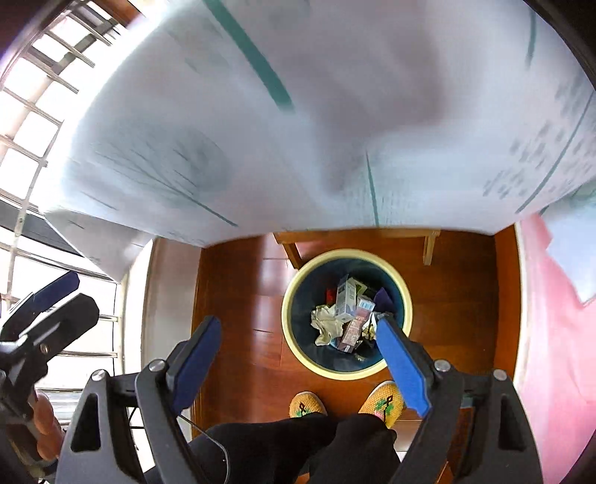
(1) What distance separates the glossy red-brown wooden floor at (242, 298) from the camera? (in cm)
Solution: 75.8 cm
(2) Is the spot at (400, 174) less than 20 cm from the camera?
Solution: Yep
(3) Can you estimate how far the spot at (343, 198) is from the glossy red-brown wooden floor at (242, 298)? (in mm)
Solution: 683 mm
